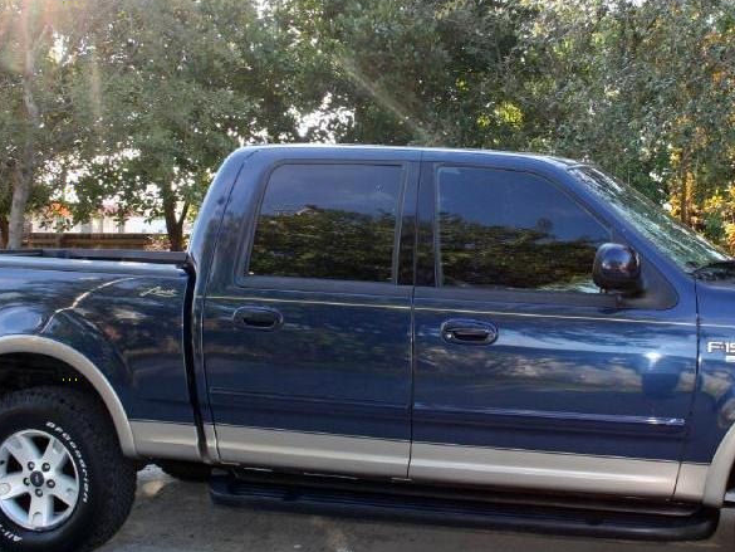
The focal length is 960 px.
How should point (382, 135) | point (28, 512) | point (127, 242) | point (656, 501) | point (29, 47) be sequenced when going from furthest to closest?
point (127, 242) → point (382, 135) → point (29, 47) → point (28, 512) → point (656, 501)

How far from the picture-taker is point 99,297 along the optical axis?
4.73m

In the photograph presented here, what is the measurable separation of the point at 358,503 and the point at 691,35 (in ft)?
17.6

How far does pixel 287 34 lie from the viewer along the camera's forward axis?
1530 cm

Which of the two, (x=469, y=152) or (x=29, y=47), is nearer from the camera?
(x=469, y=152)

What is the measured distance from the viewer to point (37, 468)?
482cm

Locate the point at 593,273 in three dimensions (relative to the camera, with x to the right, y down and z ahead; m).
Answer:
(0.95, -0.01, 3.95)

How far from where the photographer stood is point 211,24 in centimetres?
1198

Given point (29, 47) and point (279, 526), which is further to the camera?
point (29, 47)

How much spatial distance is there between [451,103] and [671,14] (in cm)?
539

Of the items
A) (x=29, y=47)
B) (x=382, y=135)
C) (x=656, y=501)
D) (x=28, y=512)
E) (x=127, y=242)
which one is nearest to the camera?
(x=656, y=501)

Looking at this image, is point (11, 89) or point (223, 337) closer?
point (223, 337)

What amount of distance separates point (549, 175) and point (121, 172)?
37.6ft

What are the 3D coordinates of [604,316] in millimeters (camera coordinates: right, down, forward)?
(1010, 172, 4011)

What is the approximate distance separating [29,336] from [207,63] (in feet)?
29.4

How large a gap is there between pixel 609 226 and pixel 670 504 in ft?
4.06

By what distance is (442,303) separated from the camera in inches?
167

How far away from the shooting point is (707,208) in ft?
45.3

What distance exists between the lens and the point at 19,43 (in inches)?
428

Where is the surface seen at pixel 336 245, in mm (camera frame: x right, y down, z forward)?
(-144, -143, 4523)

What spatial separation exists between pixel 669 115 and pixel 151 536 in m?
5.39

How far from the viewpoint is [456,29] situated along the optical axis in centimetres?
1219

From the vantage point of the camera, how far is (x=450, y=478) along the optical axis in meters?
4.25
